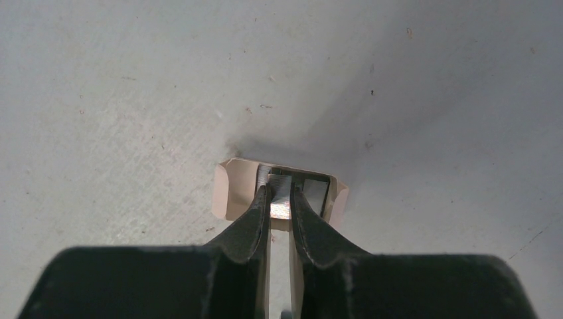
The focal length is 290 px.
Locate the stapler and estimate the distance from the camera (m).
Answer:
(232, 193), 0.152 m

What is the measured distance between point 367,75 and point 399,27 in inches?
0.95

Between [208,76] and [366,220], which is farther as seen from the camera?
[366,220]

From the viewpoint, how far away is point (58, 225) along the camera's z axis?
17.7 centimetres

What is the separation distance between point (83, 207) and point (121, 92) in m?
0.078

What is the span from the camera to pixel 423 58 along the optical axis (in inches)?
5.14

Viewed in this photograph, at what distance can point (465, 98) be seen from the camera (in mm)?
135

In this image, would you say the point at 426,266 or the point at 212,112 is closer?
the point at 426,266

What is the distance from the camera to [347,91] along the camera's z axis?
138 mm

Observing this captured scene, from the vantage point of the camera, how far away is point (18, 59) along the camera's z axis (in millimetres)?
143

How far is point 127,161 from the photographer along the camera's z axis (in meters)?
0.159

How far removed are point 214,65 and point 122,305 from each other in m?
0.125

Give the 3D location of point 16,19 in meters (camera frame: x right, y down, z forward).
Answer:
(-0.128, -0.067, 0.136)

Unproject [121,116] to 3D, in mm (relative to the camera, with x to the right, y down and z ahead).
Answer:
(-85, -23, 150)

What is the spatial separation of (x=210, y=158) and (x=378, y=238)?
0.347 feet

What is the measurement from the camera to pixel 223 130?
0.488ft

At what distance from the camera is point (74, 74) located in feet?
0.472
